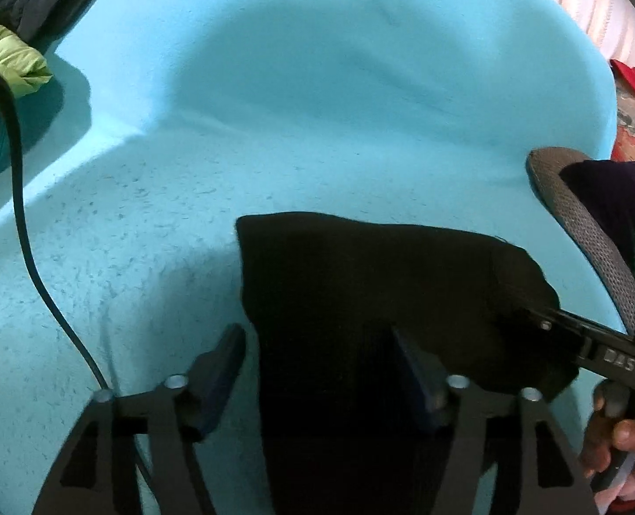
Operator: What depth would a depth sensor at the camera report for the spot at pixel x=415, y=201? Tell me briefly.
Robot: Roughly 28.0 centimeters from the viewpoint.
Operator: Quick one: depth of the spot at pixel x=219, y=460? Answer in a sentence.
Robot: I'd estimate 9.5 centimeters.
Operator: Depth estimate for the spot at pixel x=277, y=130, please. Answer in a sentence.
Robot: I'd estimate 33.7 centimeters.
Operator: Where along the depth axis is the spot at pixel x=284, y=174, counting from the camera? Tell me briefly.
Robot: About 26.6 centimeters from the camera.
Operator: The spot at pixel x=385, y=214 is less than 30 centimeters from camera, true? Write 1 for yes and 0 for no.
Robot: 1
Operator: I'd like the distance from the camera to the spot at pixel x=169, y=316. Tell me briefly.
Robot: Around 14.1 centimeters.
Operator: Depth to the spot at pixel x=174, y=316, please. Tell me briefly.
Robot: 14.2 centimeters.
